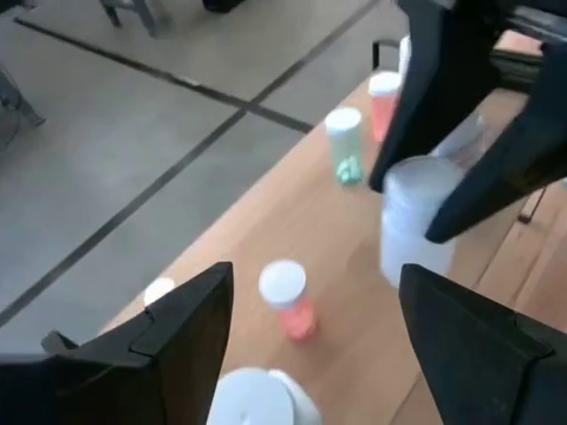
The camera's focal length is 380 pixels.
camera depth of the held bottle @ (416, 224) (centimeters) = 14.8
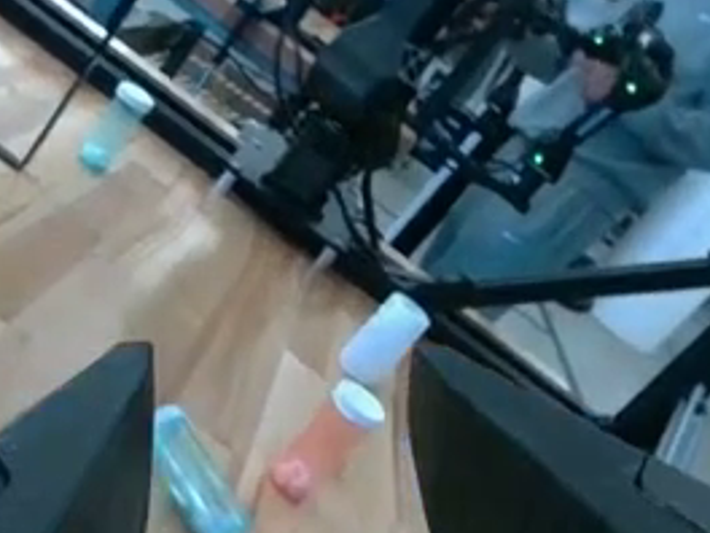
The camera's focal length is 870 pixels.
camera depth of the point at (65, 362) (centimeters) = 39.4
